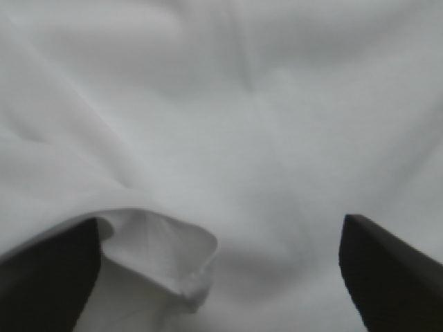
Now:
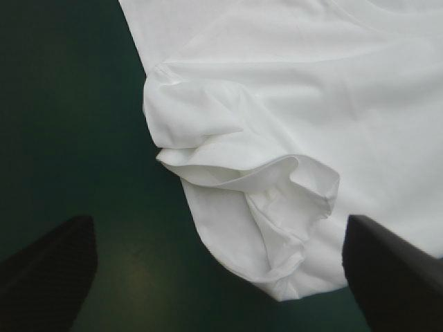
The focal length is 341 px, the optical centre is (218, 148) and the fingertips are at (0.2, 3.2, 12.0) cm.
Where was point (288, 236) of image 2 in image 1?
out of view
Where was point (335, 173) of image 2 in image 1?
[209, 238]
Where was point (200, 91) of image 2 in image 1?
out of view
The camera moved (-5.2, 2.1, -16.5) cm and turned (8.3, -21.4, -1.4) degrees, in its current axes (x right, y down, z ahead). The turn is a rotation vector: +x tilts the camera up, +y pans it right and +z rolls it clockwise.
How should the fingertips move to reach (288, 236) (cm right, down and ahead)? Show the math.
Same point in image 1: out of view, so can't triangulate
Depth ≈ 27.1 cm
Right of the camera = (x - centre x) · depth / focal length = (288 - 218) · 27.1 / 341 = 5.6 cm
Down from the camera = (y - centre y) · depth / focal length = (236 - 148) · 27.1 / 341 = 7.0 cm
Offset = (right, down, depth) - fingertips = (5.6, 7.0, 27.1) - (0.2, 3.2, 12.0) = (5.4, 3.8, 15.1) cm
Between the fingers? no
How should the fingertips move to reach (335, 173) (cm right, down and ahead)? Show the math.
Same point in image 1: (209, 238)
Lens distortion: small
Without the rotation = (209, 238) rotated by (-8.3, 21.4, 1.4) degrees = (341, 303)
Shift in y = 303 - 173 = 130 px
Pixels from centre = 303 - 148 = 155 px
Depth = (focal length · move down - pixels from centre · move ahead) / shift = (341 · 2.1 - 155 · (-16.5)) / 130 = (716.1 - (-2557.5)) / 130 = 3273.6 / 130 = 25.2 cm
Right of the camera = (x - centre x) · depth / focal length = (335 - 218) · 25.2 / 341 = 8.6 cm
Down from the camera = (y - centre y) · depth / focal length = (173 - 148) · 25.2 / 341 = 1.8 cm
Offset = (right, down, depth) - fingertips = (8.6, 1.8, 25.2) - (0.2, 3.2, 12.0) = (8.4, -1.4, 13.2) cm
Between the fingers? no
